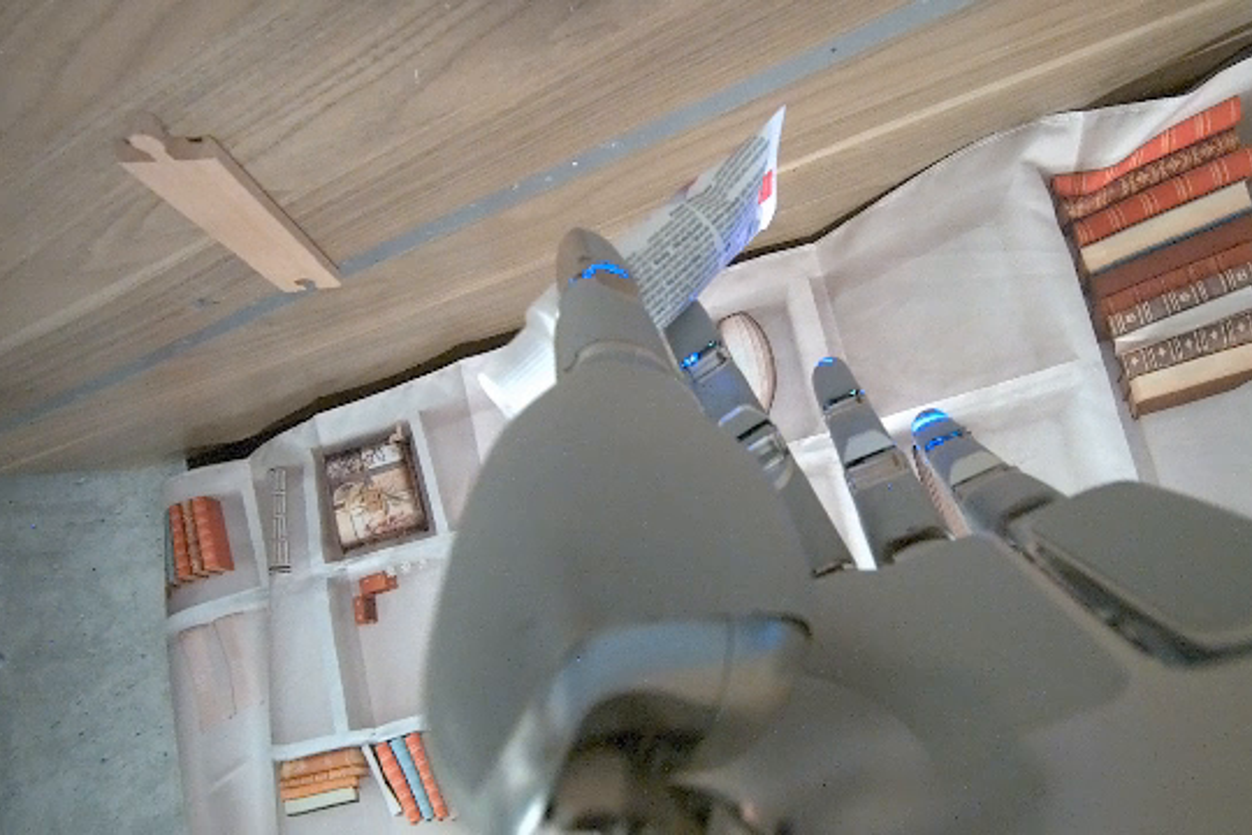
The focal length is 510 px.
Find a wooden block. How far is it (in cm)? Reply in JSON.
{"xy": [179, 165], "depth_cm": 25.1}
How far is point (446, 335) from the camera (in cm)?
57.0
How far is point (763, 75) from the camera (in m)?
0.297
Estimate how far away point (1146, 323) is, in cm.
42.2
